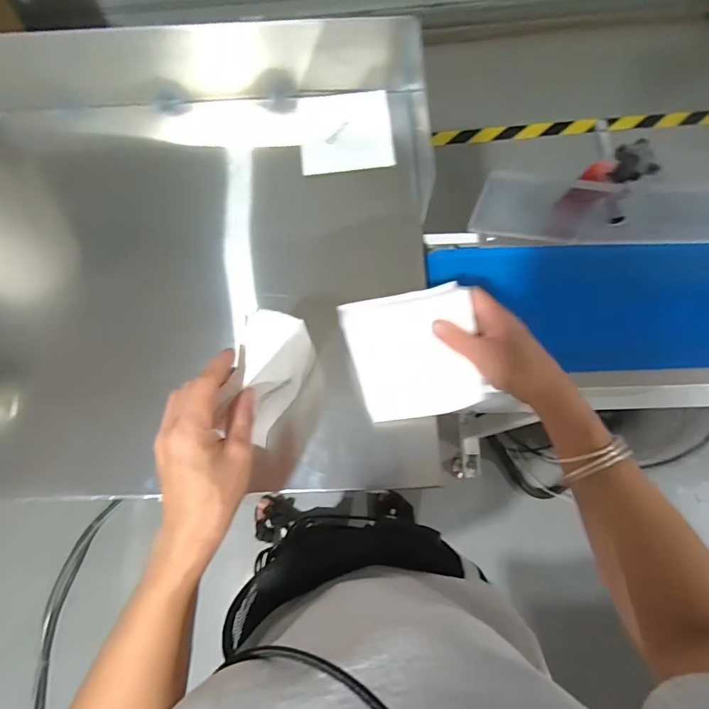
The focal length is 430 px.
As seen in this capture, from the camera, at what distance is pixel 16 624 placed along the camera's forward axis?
1.41m

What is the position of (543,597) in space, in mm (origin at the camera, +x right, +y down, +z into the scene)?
(519, 667, 1191)

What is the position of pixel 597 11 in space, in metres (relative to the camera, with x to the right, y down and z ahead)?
(1.044, -1.477, 1.867)

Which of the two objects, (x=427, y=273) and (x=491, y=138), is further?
(x=491, y=138)

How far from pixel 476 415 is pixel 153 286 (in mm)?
845

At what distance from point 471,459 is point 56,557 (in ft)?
4.81

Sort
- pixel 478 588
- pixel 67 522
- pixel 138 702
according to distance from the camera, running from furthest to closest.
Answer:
1. pixel 67 522
2. pixel 478 588
3. pixel 138 702

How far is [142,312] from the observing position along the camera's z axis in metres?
0.73

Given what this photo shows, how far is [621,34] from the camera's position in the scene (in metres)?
1.92

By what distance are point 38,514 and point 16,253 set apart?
1196 mm

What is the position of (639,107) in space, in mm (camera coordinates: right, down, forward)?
(1367, -1186, 2085)

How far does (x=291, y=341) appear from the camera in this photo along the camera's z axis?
382 millimetres

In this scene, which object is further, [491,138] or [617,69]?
[617,69]

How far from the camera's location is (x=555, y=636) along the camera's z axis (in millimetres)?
1178

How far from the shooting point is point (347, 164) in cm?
55.0

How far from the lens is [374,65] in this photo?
0.55m

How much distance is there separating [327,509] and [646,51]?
2359mm

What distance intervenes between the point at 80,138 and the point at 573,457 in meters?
0.72

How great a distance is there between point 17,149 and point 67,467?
0.53m

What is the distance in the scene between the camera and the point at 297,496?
1321mm

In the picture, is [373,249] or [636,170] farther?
[373,249]

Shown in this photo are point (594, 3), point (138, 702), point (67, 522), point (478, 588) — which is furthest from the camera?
point (594, 3)

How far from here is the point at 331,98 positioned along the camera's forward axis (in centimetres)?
58.4
